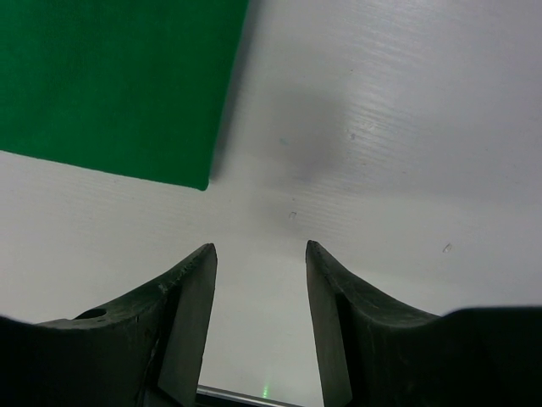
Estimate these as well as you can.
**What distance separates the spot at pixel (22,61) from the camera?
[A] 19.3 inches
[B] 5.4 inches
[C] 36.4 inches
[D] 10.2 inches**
B

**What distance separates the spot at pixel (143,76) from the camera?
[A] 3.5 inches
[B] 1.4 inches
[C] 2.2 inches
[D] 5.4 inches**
D

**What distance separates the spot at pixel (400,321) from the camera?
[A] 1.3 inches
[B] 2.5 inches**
B

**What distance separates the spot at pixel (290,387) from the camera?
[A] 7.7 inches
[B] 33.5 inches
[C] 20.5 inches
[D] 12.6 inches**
D

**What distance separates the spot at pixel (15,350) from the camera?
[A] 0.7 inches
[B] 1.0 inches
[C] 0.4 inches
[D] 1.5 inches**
D

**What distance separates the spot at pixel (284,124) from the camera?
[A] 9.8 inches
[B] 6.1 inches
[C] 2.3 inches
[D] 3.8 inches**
B

